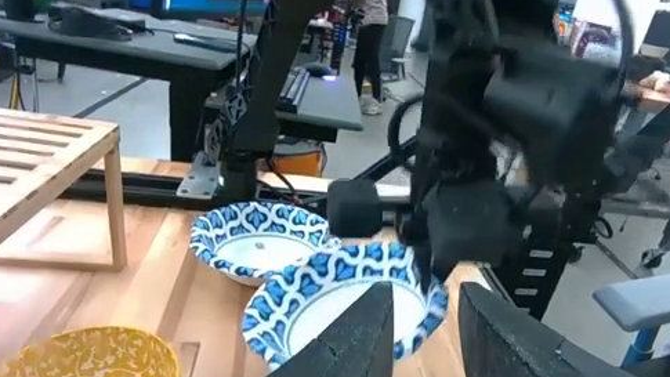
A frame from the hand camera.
> Please report the distance between the lens and the yellow bowl at pixel x=101, y=358.
35.7 cm.
> what correction lines the end effector up with the yellow bowl at pixel x=101, y=358? horizontal and vertical
24.0 cm left / 16.9 cm down.
